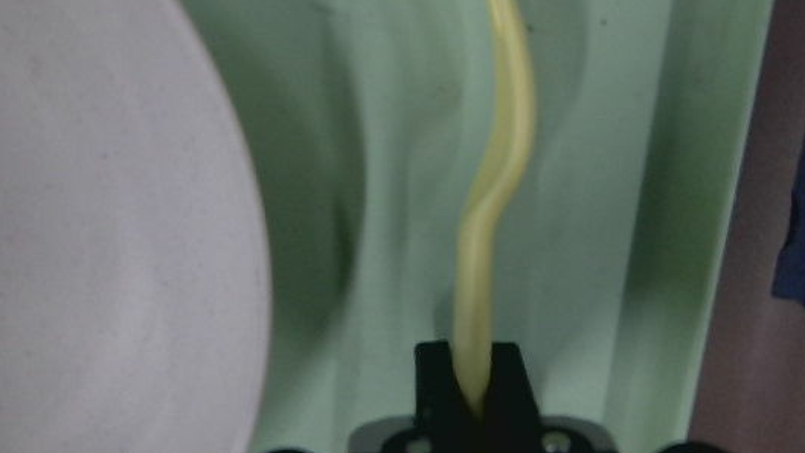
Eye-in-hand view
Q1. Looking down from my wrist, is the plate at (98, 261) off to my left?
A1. Yes.

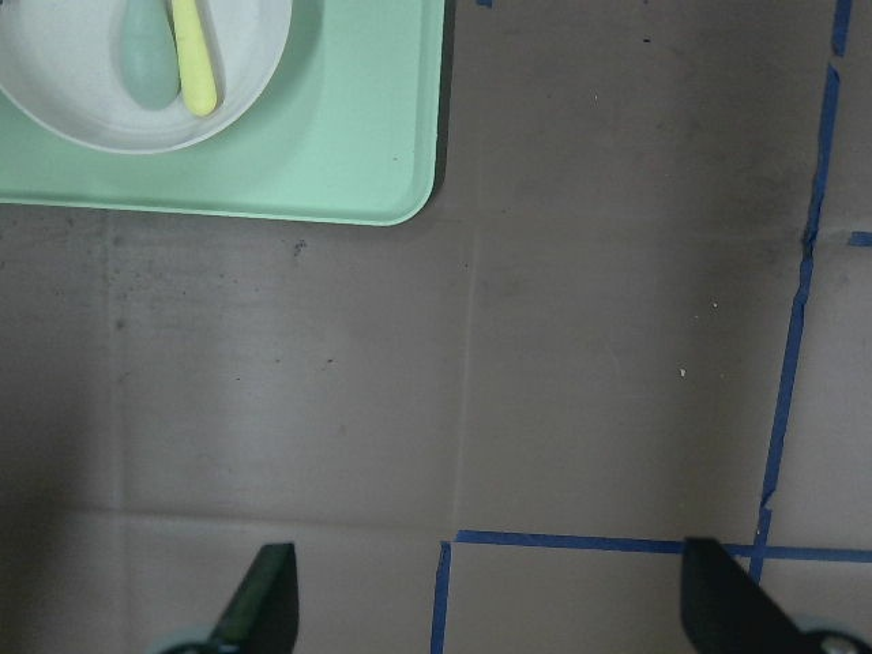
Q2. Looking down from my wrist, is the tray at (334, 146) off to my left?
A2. Yes.

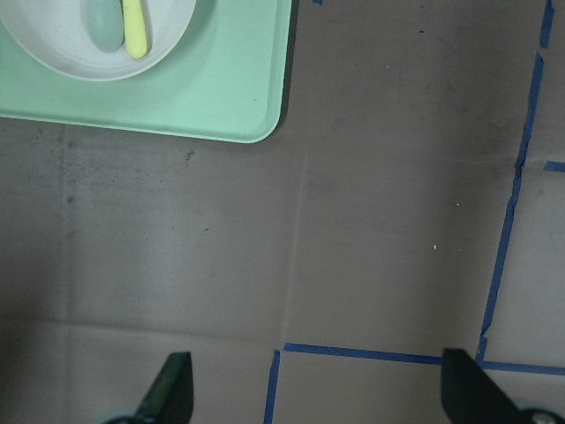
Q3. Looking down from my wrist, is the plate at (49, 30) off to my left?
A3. Yes.

